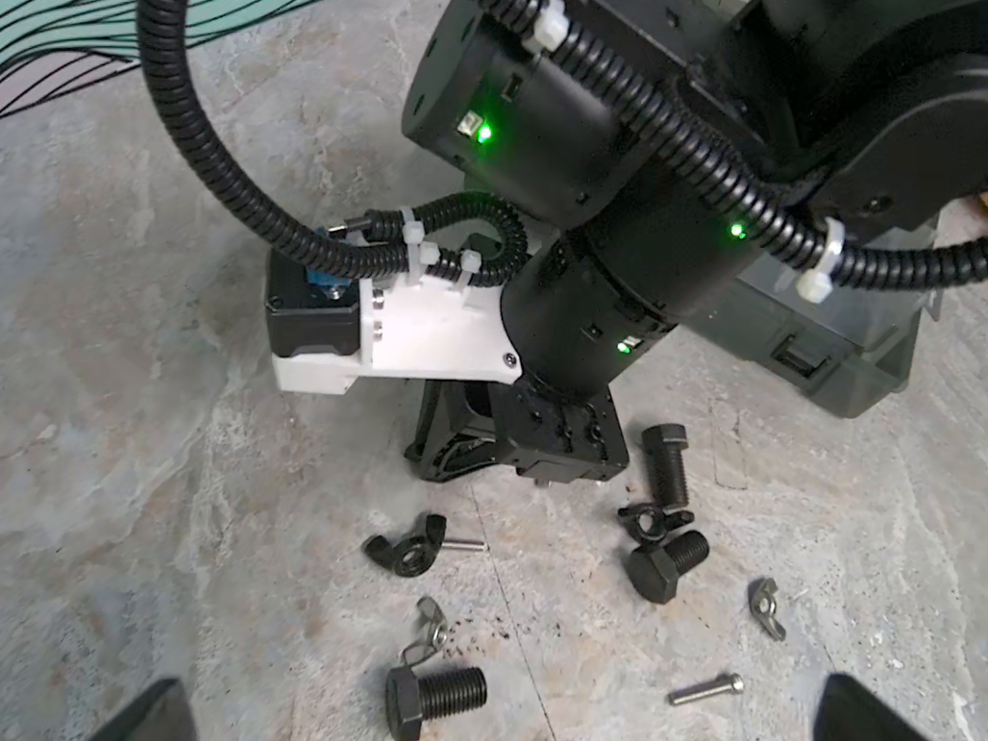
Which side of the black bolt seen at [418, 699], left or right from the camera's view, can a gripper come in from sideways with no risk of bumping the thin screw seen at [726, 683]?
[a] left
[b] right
a
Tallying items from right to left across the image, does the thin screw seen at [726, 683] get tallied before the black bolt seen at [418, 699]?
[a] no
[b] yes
b
